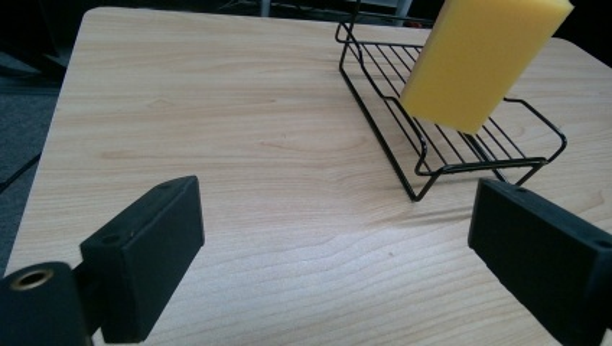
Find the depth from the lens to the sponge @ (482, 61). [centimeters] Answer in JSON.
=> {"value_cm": 22.4}
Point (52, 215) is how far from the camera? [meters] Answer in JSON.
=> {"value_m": 0.192}
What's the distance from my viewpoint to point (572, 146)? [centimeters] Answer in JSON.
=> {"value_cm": 35.7}
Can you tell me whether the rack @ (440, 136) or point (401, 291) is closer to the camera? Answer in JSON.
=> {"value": "point (401, 291)"}
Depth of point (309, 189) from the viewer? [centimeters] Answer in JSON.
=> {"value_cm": 24.5}
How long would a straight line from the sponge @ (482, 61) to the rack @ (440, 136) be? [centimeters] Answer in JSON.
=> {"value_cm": 10.6}
